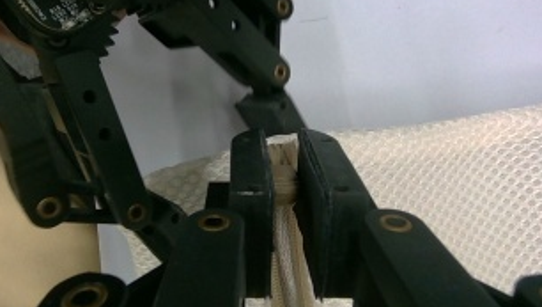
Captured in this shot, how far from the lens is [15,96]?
3.77 inches

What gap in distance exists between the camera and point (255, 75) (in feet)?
0.48

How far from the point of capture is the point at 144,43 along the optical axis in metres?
0.19

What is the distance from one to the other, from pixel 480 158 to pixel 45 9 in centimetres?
17.1

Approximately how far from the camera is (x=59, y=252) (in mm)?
215

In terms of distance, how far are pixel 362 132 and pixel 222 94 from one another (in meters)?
0.07

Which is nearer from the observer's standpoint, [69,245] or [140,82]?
[140,82]

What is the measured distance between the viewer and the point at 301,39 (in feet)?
0.63

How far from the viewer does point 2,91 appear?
9.4 cm

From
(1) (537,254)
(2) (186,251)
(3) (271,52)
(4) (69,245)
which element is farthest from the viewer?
(4) (69,245)

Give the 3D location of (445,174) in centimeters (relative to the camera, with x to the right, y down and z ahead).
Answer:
(7.4, 0.9, 16.9)

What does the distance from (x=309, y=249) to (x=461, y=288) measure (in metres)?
0.03

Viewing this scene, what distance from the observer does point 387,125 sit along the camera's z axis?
0.19 m

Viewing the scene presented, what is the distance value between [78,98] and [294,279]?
0.07m

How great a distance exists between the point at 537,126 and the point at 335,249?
140 millimetres

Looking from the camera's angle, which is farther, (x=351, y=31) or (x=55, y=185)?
(x=351, y=31)

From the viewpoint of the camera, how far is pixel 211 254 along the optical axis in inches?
2.39

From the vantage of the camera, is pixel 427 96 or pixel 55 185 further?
pixel 427 96

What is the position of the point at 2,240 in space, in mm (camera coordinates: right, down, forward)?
(-147, 48, 203)

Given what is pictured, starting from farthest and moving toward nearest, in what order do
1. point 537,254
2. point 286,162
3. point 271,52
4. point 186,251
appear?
point 537,254 > point 271,52 > point 286,162 > point 186,251

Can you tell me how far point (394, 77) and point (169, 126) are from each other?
11.2 cm

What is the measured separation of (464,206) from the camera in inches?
6.80

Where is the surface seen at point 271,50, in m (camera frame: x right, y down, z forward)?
(0.000, -0.039, 0.146)
